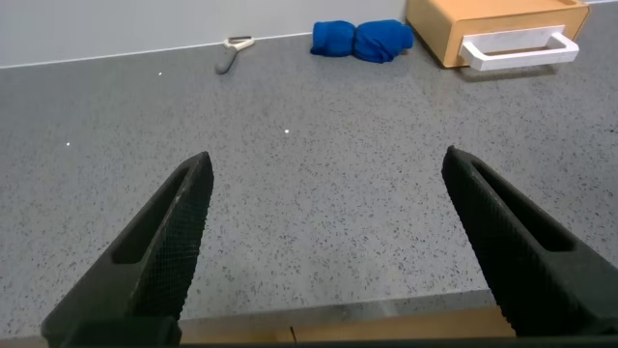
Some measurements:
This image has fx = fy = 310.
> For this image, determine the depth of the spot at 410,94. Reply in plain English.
Measured from the camera, the spot at 410,94 is 46.1cm away.
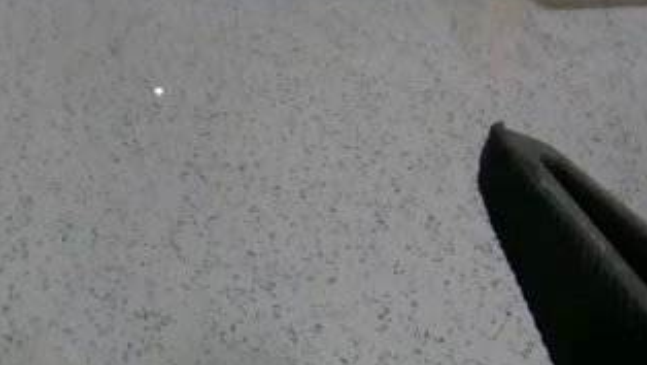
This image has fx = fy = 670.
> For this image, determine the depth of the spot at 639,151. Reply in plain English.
Measured from the camera, the spot at 639,151 is 41.4cm away.
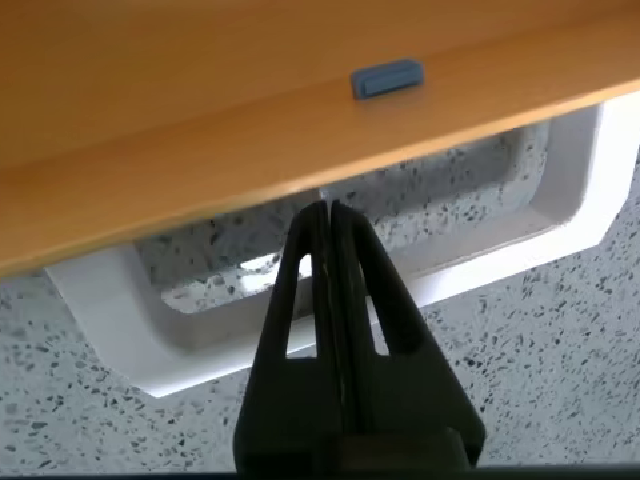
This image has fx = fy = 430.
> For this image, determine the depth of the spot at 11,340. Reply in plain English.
Measured from the camera, the spot at 11,340 is 12.5cm away.
